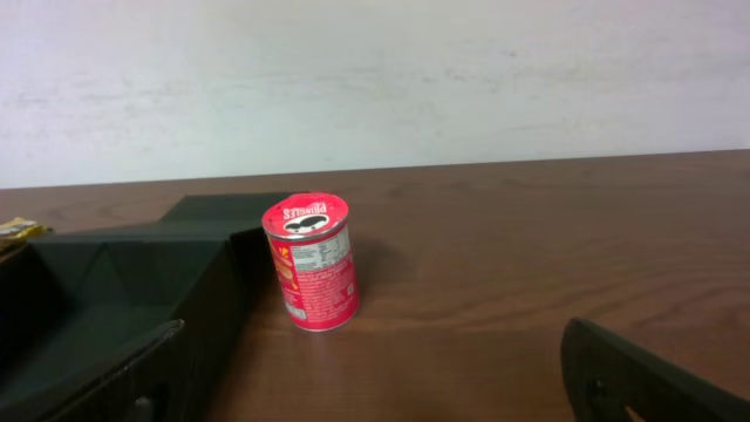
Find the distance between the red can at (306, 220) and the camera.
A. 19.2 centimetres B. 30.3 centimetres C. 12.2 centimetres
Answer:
B.
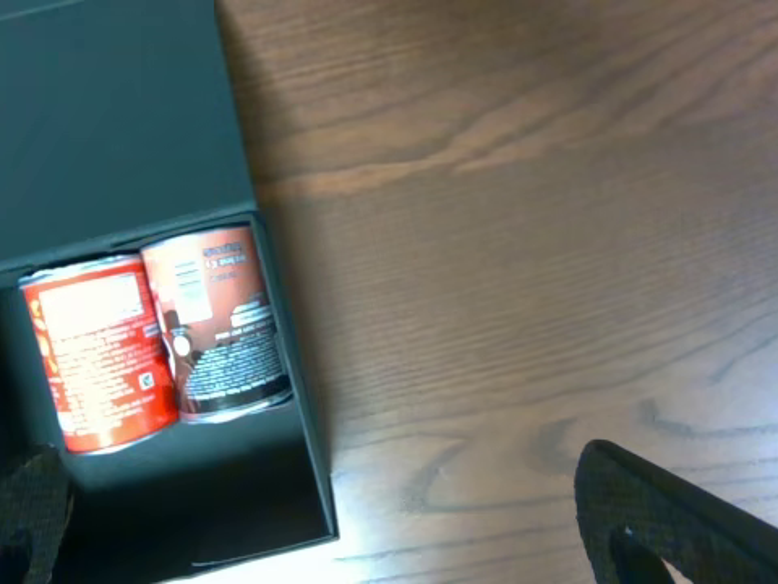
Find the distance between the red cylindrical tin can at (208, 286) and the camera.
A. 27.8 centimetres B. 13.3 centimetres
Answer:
A.
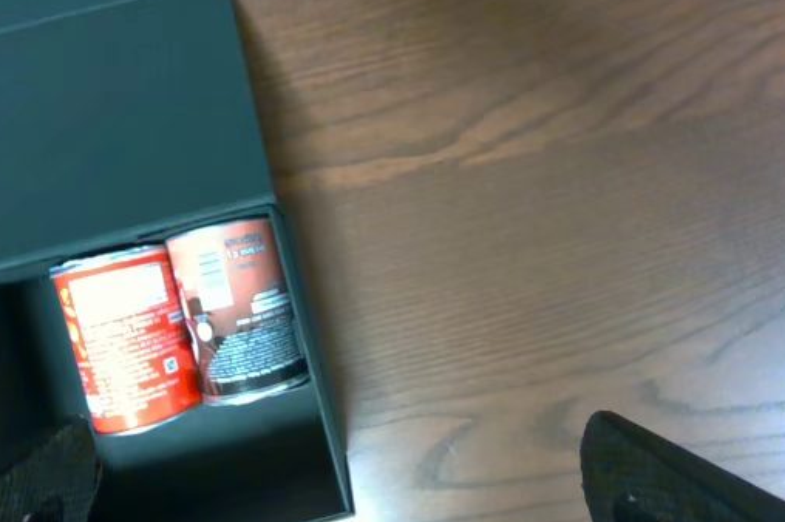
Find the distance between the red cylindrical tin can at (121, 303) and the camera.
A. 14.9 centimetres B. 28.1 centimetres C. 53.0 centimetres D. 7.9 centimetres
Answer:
B.
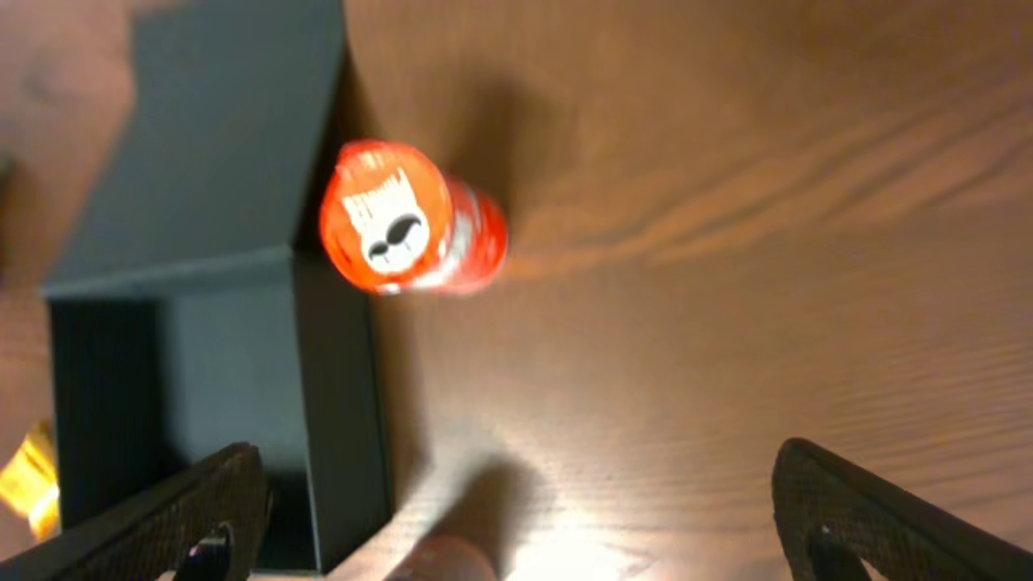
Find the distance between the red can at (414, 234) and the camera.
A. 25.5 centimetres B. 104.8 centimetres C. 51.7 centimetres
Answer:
A.
